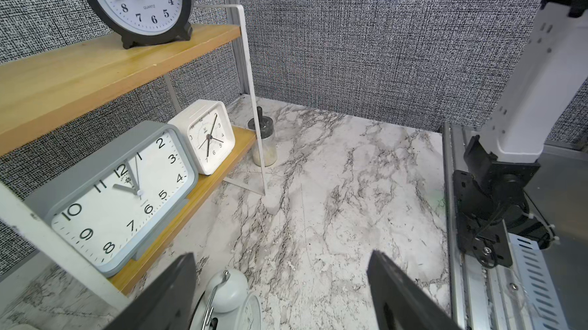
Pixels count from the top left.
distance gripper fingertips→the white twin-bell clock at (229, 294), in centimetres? 18.6 cm.
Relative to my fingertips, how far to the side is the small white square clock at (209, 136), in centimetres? Left: 10.0 cm.
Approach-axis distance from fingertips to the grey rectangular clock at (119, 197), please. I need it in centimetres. 12.1 cm.
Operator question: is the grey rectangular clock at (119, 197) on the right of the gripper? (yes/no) No.
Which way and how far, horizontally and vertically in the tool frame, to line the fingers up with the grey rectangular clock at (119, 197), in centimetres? Left: 16.9 cm; down: 7.1 cm.
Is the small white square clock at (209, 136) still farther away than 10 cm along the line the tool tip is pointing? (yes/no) Yes.
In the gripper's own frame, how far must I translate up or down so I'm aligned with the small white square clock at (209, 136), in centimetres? Down: 5.5 cm.
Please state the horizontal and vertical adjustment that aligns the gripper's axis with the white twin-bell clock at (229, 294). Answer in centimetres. Left: 5.3 cm; down: 16.0 cm.
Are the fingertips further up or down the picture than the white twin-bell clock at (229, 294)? Up.
